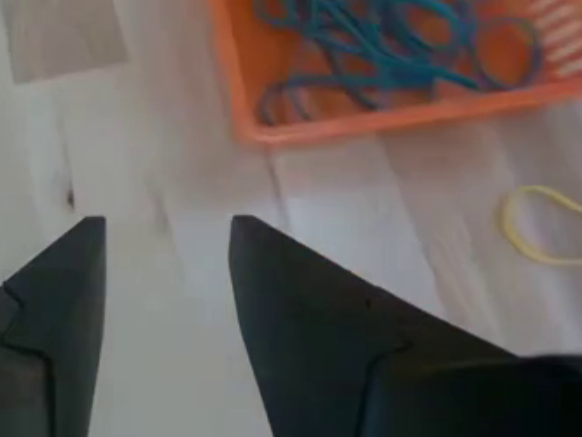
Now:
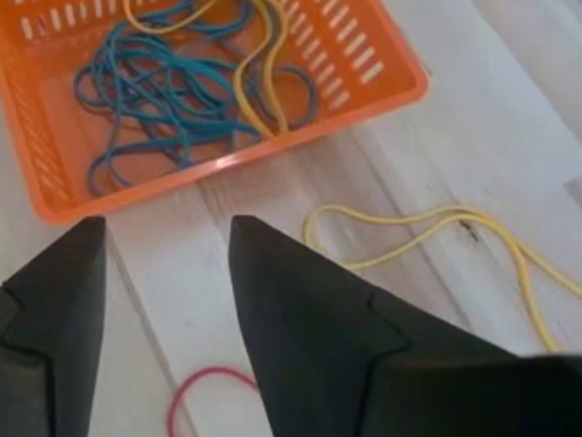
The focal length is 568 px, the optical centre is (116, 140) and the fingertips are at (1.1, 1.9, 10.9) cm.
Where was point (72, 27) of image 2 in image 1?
out of view
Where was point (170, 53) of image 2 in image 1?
out of view
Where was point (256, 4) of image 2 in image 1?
out of view
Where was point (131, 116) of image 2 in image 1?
[321, 43]
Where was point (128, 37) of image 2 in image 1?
out of view
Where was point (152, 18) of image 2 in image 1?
out of view
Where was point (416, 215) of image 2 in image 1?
out of view
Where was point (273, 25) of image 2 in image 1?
out of view
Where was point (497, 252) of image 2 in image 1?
out of view
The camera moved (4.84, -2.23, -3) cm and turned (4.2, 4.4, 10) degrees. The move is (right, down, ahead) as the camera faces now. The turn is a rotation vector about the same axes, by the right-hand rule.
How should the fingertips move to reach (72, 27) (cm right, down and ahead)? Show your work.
Same point in image 1: out of view, so can't triangulate
Estimated depth ≈ 27.4 cm
Right of the camera = (x - centre x) · depth / focal length = (72 - 116) · 27.4 / 568 = -2.1 cm
Down from the camera = (y - centre y) · depth / focal length = (27 - 140) · 27.4 / 568 = -5.5 cm
From the fingertips = (right, down, depth) - fingertips = (-2.1, -5.5, 27.4) - (1.1, 1.9, 10.9) = (-3.2, -7.4, 16.5) cm
Between the fingers? no
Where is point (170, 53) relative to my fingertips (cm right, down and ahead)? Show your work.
Same point in image 1: out of view, so can't triangulate
Estimated depth ≈ 26.4 cm
Right of the camera = (x - centre x) · depth / focal length = (170 - 116) · 26.4 / 568 = 2.5 cm
Down from the camera = (y - centre y) · depth / focal length = (53 - 140) · 26.4 / 568 = -4.0 cm
From the fingertips = (right, down, depth) - fingertips = (2.5, -4.0, 26.4) - (1.1, 1.9, 10.9) = (1.4, -5.9, 15.5) cm
Between the fingers? no
